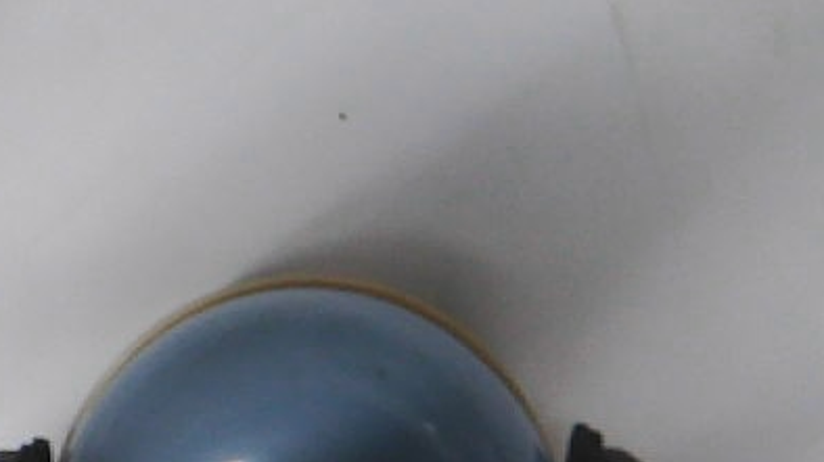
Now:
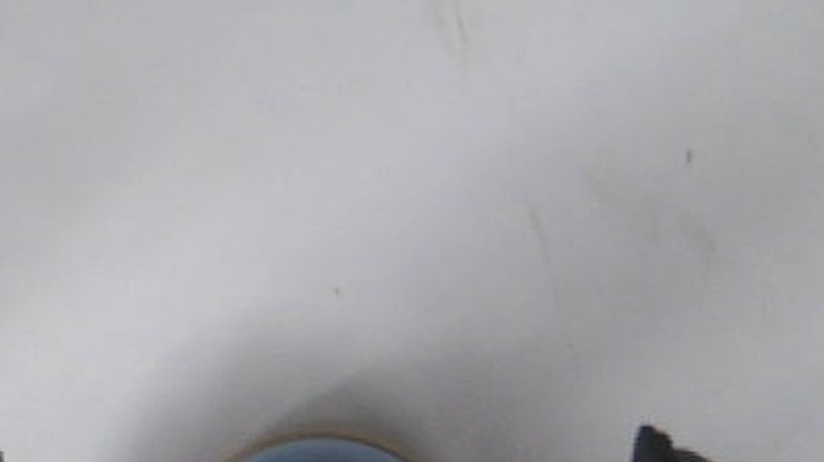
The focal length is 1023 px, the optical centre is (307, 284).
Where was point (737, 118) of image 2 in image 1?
out of view
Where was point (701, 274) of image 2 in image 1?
out of view
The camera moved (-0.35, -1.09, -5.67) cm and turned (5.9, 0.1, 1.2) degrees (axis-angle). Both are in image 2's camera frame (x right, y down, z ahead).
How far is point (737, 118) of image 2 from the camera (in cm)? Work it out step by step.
In image 1: out of view, so can't triangulate
Depth ≈ 21.2 cm
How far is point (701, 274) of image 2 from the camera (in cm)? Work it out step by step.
In image 1: out of view, so can't triangulate
Depth ≈ 20.5 cm
